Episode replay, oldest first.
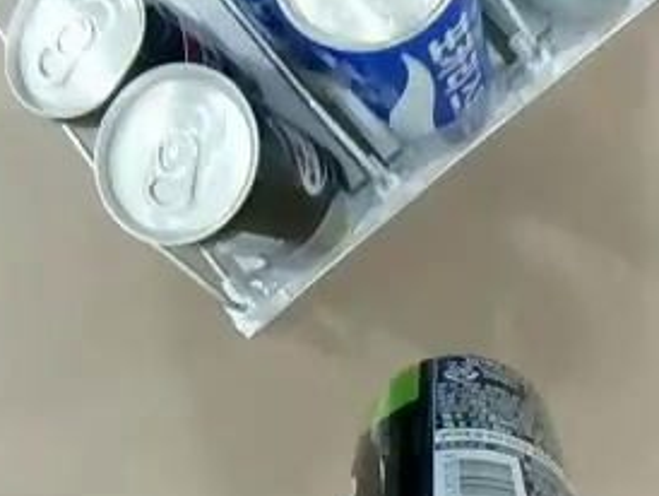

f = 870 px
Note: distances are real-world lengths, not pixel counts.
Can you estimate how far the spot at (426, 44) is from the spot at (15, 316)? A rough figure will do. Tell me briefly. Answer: 26 cm
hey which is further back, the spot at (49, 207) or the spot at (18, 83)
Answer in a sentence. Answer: The spot at (49, 207) is further away.
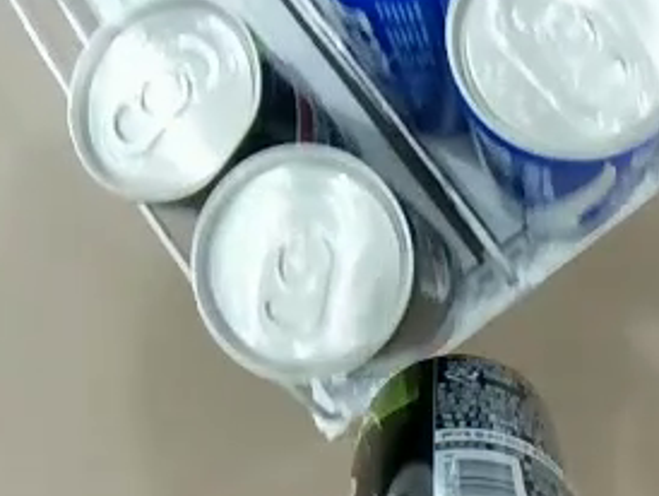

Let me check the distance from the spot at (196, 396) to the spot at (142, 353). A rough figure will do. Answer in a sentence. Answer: My estimate is 3 cm.
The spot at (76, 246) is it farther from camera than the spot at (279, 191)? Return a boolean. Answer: True
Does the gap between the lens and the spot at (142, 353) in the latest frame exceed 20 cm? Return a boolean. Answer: True
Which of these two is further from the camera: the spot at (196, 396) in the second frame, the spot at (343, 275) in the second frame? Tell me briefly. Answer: Looks like the spot at (196, 396) in the second frame.
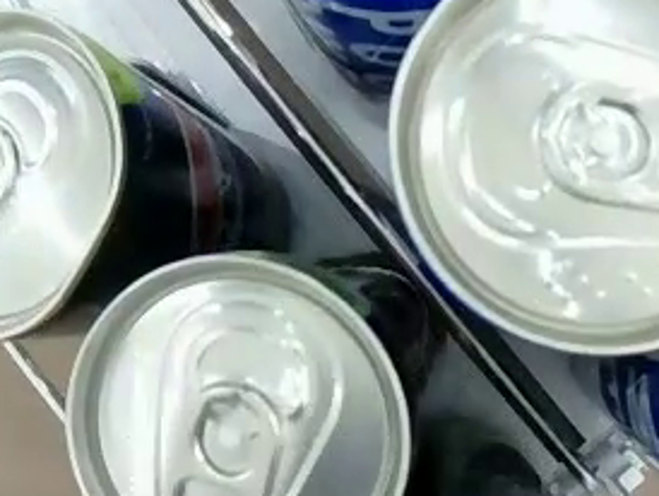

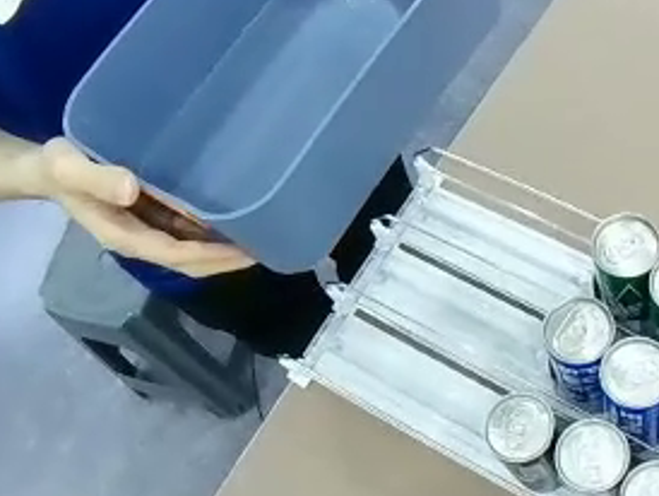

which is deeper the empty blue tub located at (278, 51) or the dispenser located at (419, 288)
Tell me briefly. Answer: The dispenser.
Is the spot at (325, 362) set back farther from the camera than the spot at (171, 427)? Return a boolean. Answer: False
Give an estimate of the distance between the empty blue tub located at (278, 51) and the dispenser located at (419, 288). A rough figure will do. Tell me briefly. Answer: Estimated: 26 cm.
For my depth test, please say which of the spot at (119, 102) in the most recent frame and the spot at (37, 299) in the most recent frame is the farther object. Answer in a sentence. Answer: It's the spot at (37, 299) in the most recent frame.
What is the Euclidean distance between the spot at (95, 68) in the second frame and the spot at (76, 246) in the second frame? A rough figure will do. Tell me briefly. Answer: Roughly 15 cm in a straight line.
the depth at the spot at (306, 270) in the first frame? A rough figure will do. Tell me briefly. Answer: About 36 cm from the camera.
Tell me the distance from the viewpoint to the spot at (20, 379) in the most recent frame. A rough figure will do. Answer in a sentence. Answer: That's 206 cm.
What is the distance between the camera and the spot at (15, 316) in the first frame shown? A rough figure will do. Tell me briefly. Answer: 40 cm or so.
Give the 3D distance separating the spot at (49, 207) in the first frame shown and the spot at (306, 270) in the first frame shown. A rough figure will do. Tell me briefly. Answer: Somewhere around 14 cm.
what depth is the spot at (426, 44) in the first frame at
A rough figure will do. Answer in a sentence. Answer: I'd estimate 23 cm.
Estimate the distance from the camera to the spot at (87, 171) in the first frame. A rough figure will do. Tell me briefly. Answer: 40 cm from the camera.
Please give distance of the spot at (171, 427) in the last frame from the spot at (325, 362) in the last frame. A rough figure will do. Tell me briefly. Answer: Looks like 116 cm.
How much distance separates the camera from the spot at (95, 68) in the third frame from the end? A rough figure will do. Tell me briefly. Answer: 22 cm.
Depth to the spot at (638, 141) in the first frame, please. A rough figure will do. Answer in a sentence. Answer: It's roughly 34 cm from the lens.
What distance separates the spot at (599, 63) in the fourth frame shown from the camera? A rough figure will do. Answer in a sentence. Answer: Its depth is about 84 cm.
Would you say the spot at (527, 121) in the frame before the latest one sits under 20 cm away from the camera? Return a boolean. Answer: True
